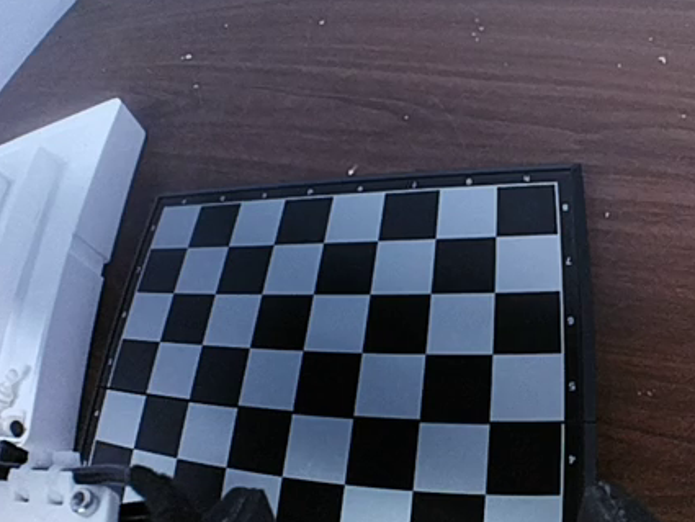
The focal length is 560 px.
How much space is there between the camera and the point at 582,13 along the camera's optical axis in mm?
359

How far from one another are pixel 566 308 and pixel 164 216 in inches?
10.30

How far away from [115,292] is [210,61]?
231 millimetres

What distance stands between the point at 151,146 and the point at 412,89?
22.3cm

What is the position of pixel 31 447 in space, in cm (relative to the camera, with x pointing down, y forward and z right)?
(11.2, 28.3, -18.9)

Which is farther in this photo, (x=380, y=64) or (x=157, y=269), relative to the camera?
(x=380, y=64)

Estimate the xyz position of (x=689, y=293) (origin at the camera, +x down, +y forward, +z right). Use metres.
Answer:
(0.019, 0.240, 0.169)

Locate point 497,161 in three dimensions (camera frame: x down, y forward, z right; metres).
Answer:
(-0.059, 0.318, 0.089)

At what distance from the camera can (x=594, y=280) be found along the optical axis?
0.262m

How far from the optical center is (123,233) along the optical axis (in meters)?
0.398

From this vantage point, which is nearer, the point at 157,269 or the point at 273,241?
the point at 273,241

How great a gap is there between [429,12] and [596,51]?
14.2cm

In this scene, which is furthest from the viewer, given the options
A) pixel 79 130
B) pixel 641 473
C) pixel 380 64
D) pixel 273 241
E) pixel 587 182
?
pixel 79 130

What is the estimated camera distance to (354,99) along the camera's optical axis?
386 millimetres

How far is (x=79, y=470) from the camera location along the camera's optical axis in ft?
0.409

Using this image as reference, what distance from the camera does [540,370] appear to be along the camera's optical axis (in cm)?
23.5

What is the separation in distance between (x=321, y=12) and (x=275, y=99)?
10.9 cm

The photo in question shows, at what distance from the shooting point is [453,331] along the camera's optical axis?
0.848ft

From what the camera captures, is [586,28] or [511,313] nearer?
[511,313]

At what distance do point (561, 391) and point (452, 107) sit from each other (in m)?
0.204

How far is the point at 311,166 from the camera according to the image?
36.6cm

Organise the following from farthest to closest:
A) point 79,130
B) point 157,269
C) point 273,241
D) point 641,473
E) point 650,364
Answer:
point 79,130 → point 157,269 → point 273,241 → point 650,364 → point 641,473

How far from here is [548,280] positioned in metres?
0.255
